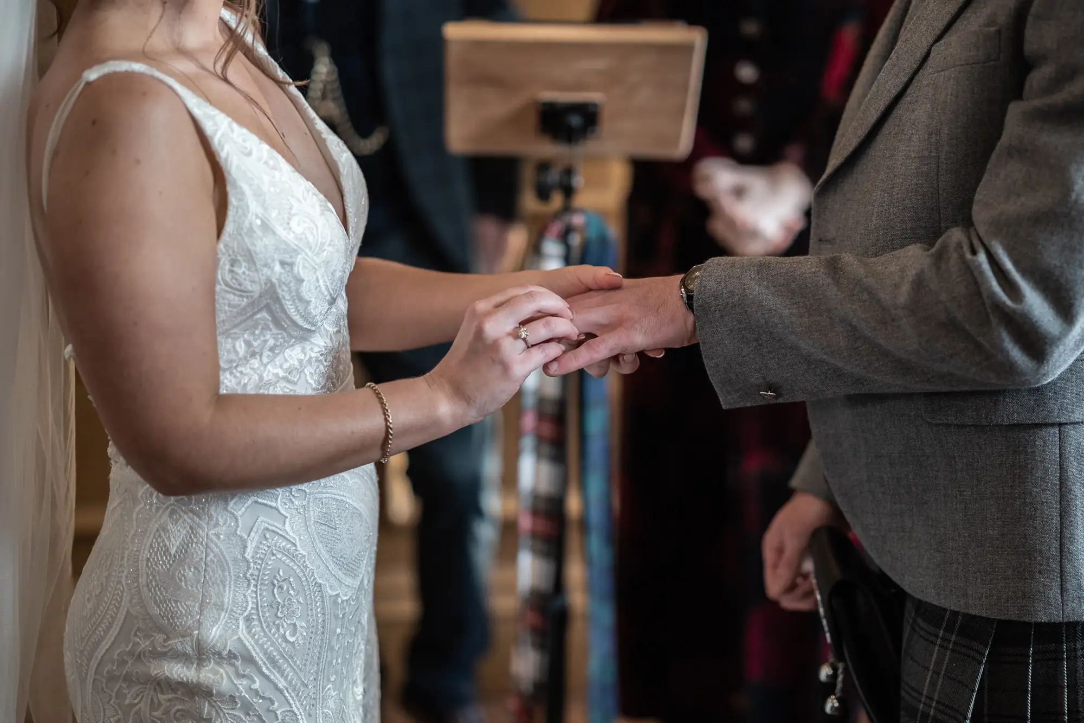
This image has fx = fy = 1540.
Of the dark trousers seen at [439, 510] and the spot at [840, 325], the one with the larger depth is the dark trousers seen at [439, 510].
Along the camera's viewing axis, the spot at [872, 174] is 5.7 feet out.
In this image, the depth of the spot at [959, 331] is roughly 5.3 feet.
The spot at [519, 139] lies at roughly 7.6 feet from the camera.
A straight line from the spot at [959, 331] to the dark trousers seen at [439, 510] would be 4.8 feet long.
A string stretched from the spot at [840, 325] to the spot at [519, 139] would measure 2.6 feet.
